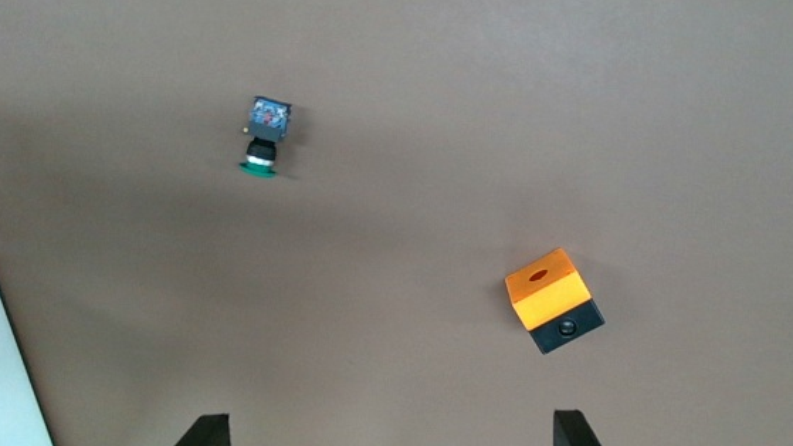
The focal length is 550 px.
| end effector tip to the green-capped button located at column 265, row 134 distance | 44 cm |
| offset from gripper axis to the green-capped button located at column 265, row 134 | left 15 cm, up 10 cm |
